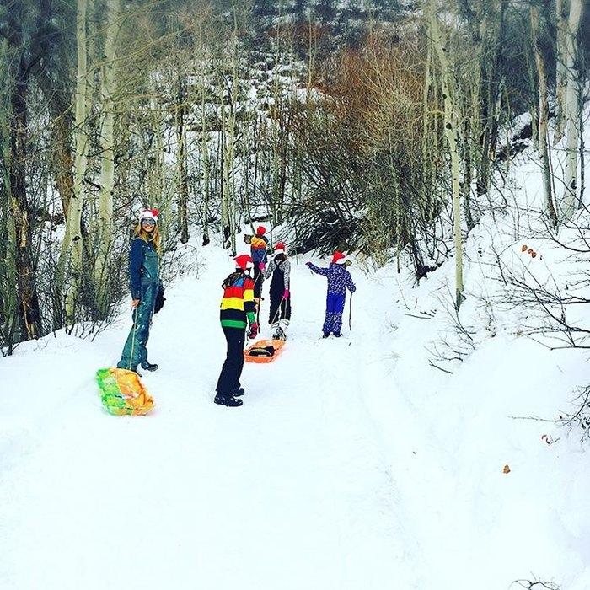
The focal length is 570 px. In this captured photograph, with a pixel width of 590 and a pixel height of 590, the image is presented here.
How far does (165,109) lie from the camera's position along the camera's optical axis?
10930 millimetres

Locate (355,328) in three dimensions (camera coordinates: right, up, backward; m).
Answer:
(1.34, -0.74, -12.77)

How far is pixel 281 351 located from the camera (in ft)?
34.5

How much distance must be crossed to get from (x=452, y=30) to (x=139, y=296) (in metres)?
11.3

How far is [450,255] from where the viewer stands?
14656 millimetres

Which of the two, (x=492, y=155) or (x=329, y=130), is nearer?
(x=492, y=155)

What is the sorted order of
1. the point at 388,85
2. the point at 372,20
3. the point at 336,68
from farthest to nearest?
the point at 372,20
the point at 336,68
the point at 388,85

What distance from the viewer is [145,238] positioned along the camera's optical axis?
7414mm

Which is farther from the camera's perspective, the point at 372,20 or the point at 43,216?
the point at 372,20

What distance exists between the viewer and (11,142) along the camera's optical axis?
11742mm

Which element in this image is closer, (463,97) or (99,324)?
(99,324)

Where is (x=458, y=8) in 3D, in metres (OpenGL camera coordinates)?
(4.46, 7.80, -15.59)

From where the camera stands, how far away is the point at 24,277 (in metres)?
10.9

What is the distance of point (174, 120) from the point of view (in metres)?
32.7

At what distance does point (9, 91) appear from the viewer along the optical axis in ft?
36.3

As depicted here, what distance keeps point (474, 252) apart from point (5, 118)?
996cm

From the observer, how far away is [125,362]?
743cm

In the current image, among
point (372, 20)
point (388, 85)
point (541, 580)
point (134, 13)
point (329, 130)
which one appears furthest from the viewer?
point (372, 20)

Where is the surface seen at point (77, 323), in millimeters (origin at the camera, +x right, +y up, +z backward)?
(-3835, -497, -10094)

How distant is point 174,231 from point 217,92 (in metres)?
11.1

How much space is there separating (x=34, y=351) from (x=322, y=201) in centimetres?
1910

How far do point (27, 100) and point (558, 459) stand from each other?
1395 centimetres

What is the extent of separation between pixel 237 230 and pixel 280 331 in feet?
72.2
